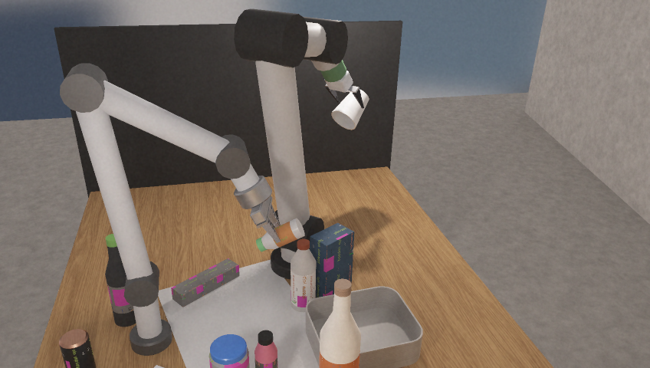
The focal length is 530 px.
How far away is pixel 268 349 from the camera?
3.401 ft

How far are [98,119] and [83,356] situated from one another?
18.28 inches

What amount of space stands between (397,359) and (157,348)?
526 millimetres

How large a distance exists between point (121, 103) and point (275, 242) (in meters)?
0.424

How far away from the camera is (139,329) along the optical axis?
1.153 m

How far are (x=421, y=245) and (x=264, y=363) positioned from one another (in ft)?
2.299

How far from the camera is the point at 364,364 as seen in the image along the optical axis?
3.638 feet

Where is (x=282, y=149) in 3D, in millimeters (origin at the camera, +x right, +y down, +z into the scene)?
(-99, -81, 1224)

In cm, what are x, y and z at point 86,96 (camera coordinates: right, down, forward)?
(-40.6, -14.8, 89.4)

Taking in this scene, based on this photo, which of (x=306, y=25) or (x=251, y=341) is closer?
(x=306, y=25)

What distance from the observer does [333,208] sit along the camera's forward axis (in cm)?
177.3

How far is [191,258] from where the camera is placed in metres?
1.496

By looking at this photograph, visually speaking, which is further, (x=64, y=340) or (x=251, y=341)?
(x=251, y=341)

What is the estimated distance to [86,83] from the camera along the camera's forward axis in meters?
0.884

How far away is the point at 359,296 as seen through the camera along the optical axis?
128.3 cm

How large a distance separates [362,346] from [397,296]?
5.94 inches

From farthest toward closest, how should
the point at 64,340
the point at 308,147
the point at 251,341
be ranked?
the point at 308,147, the point at 251,341, the point at 64,340

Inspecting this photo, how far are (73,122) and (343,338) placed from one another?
1258mm

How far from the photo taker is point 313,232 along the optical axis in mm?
1386

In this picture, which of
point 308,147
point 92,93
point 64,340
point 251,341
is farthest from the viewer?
point 308,147

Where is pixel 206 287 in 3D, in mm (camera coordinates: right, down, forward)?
(-303, 264, 1345)

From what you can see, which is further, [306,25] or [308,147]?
[308,147]

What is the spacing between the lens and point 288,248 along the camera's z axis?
1.396 metres
